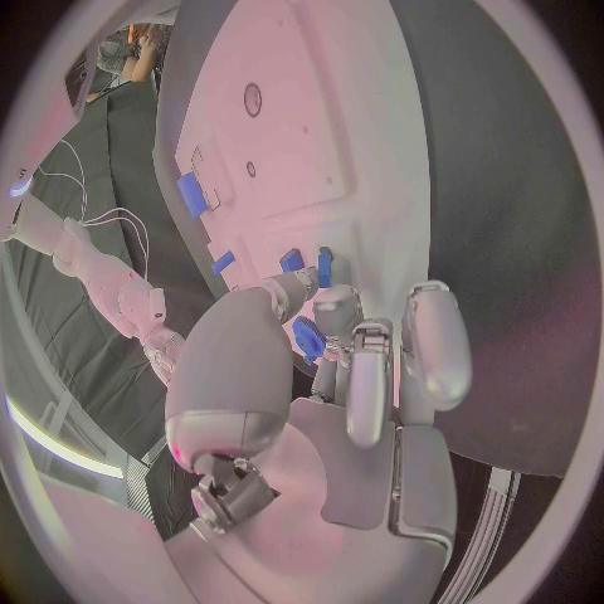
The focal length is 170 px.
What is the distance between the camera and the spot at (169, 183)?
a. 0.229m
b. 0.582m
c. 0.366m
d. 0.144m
c

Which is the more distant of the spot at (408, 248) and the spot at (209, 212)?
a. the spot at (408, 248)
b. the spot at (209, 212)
b

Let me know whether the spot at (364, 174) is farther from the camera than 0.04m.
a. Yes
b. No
a

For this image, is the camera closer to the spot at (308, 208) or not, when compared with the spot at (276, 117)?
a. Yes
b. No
b

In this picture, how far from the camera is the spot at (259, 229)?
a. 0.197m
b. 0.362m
a

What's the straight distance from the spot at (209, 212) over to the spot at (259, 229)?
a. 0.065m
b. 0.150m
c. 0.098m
b

